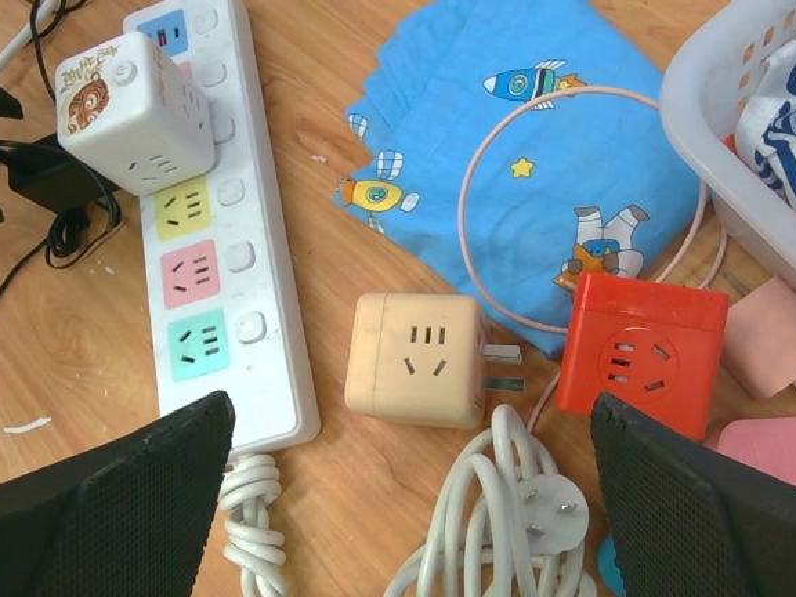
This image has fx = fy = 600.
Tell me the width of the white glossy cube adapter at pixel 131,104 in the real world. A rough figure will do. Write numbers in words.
Eight centimetres.
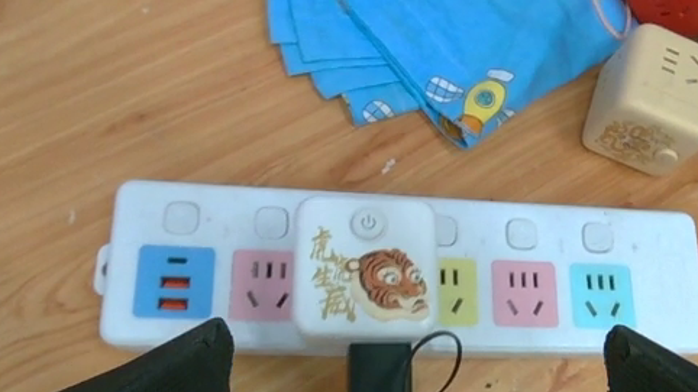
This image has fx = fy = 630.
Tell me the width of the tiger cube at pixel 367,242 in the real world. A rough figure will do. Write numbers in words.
Six centimetres.
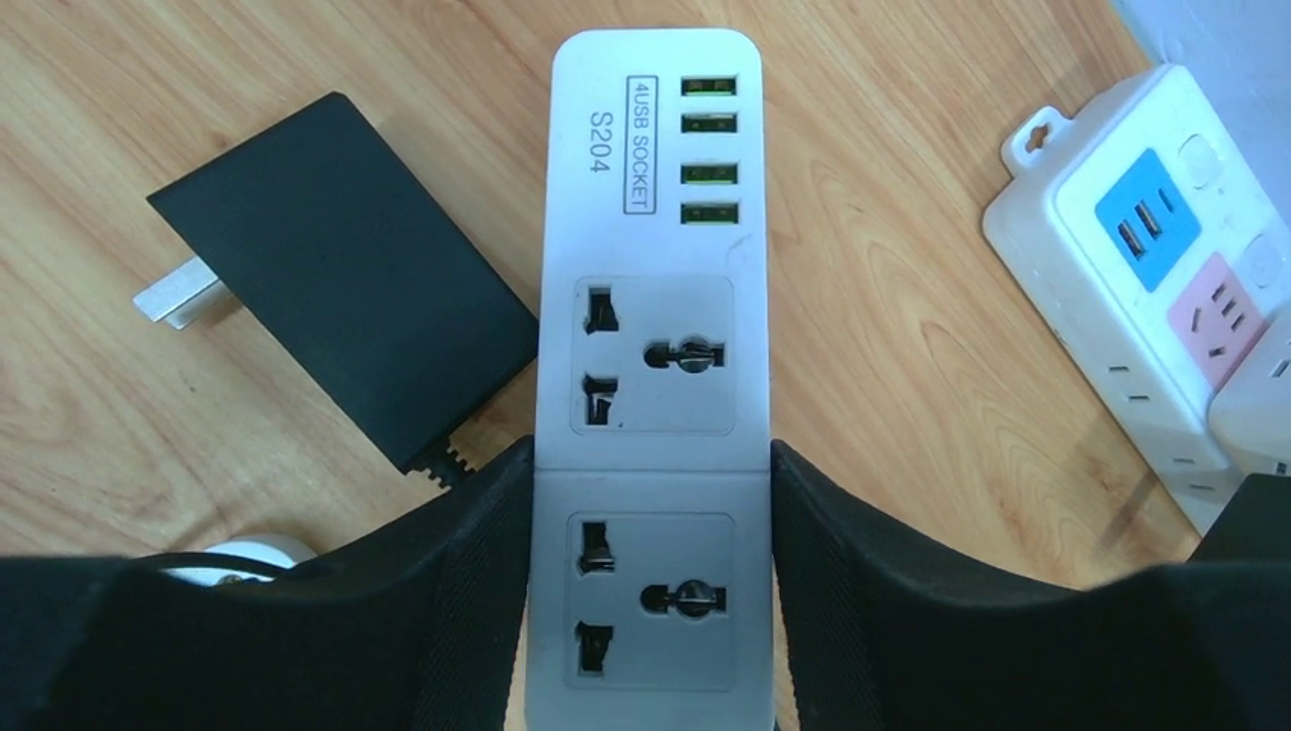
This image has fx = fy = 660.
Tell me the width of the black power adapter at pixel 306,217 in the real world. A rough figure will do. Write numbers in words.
Four centimetres.
